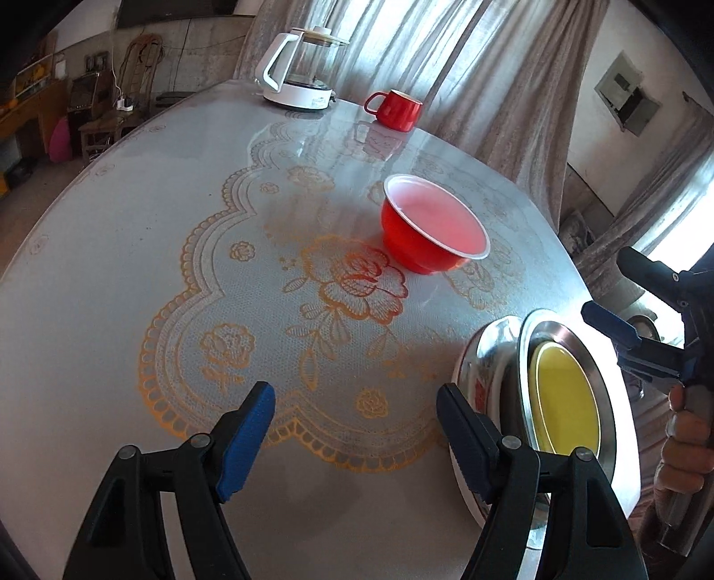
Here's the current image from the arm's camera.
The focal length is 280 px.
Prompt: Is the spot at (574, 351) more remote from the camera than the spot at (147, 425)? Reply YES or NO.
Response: YES

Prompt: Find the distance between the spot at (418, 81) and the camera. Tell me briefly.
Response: Somewhere near 1.193 m.

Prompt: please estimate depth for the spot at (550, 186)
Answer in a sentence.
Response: The camera is 1.459 m from the spot at (550, 186).

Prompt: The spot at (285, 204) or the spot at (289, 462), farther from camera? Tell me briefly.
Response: Farther: the spot at (285, 204)

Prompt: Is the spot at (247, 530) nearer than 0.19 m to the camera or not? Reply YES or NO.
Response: YES

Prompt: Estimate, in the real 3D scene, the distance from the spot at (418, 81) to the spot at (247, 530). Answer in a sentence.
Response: It comes to 1.914 m.

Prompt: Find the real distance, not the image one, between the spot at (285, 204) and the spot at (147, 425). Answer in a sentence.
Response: They're about 0.216 m apart.

